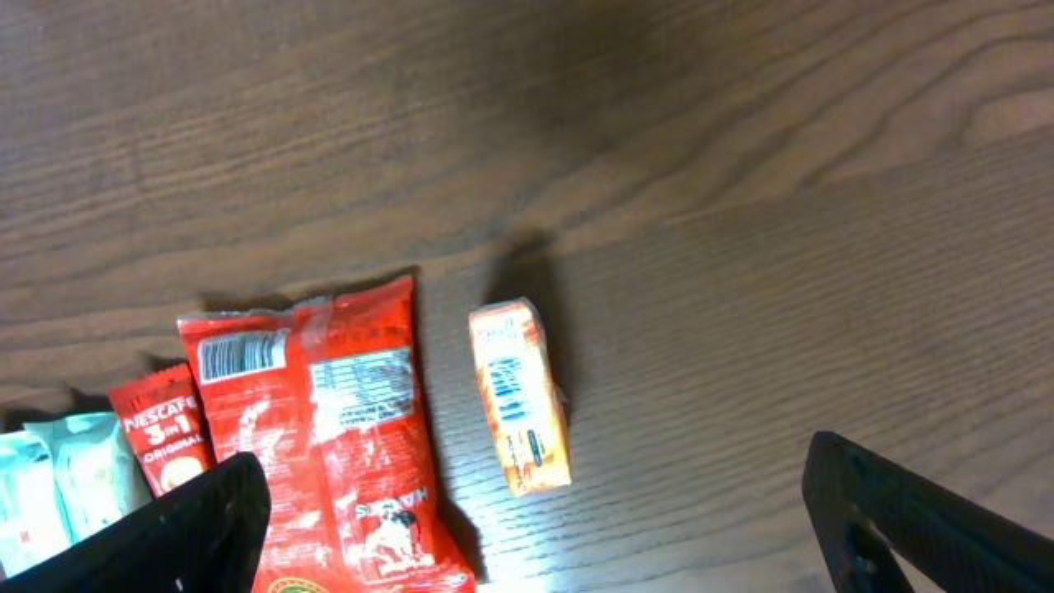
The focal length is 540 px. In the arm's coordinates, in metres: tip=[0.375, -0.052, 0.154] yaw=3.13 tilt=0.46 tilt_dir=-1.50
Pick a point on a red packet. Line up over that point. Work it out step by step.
Red packet: pixel (155, 402)
Where the gripper would land: (534, 393)
Offset right in the image: about -0.179 m
Offset up in the image: about -0.013 m
Image right, in the arm's axes = (cos(yaw), sin(yaw)) = (cos(3.13), sin(3.13)) = (-1.000, 0.012)
Image up, in the arm's axes = (-sin(yaw), cos(yaw)) = (-0.012, -1.000)
Move = offset right * image right + offset up * image up = -0.179 * (-1.000, 0.012) + (-0.013) * (-0.012, -1.000) = (0.179, 0.011) m
New position = tip + move = (0.375, -0.052) + (0.179, 0.011) = (0.554, -0.041) m
Distance to move = sqrt(0.179^2 + 0.011^2) = 0.179 m
Lined up already (within 0.02 m)? 0.179 >= 0.02, so no
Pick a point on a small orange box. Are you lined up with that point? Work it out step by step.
Small orange box: pixel (514, 378)
Where the gripper would land: (534, 393)
Offset right in the image: about -0.008 m
Offset up in the image: about 0.006 m
Image right, in the arm's axes = (cos(yaw), sin(yaw)) = (cos(3.13), sin(3.13)) = (-1.000, 0.012)
Image up, in the arm's axes = (-sin(yaw), cos(yaw)) = (-0.012, -1.000)
Move = offset right * image right + offset up * image up = -0.008 * (-1.000, 0.012) + 0.006 * (-0.012, -1.000) = (0.008, -0.006) m
New position = tip + move = (0.375, -0.052) + (0.008, -0.006) = (0.383, -0.058) m
Distance to move = sqrt(0.008^2 + (-0.006)^2) = 0.010 m
Lined up (within 0.02 m)? 0.010 < 0.02, so yes
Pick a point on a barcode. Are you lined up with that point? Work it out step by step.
Barcode: pixel (236, 354)
Where the gripper would land: (534, 393)
Offset right in the image: about -0.134 m
Offset up in the image: about 0.010 m
Image right, in the arm's axes = (cos(yaw), sin(yaw)) = (cos(3.13), sin(3.13)) = (-1.000, 0.012)
Image up, in the arm's axes = (-sin(yaw), cos(yaw)) = (-0.012, -1.000)
Move = offset right * image right + offset up * image up = -0.134 * (-1.000, 0.012) + 0.010 * (-0.012, -1.000) = (0.134, -0.012) m
New position = tip + move = (0.375, -0.052) + (0.134, -0.012) = (0.509, -0.064) m
Distance to move = sqrt(0.134^2 + (-0.012)^2) = 0.135 m
Lined up (within 0.02 m)? 0.135 >= 0.02, so no
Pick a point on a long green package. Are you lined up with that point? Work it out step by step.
Long green package: pixel (101, 486)
Where the gripper would land: (534, 393)
Offset right in the image: about -0.198 m
Offset up in the image: about -0.050 m
Image right, in the arm's axes = (cos(yaw), sin(yaw)) = (cos(3.13), sin(3.13)) = (-1.000, 0.012)
Image up, in the arm's axes = (-sin(yaw), cos(yaw)) = (-0.012, -1.000)
Move = offset right * image right + offset up * image up = -0.198 * (-1.000, 0.012) + (-0.050) * (-0.012, -1.000) = (0.199, 0.048) m
New position = tip + move = (0.375, -0.052) + (0.199, 0.048) = (0.574, -0.004) m
Distance to move = sqrt(0.199^2 + 0.048^2) = 0.205 m
Lined up (within 0.02 m)? 0.205 >= 0.02, so no
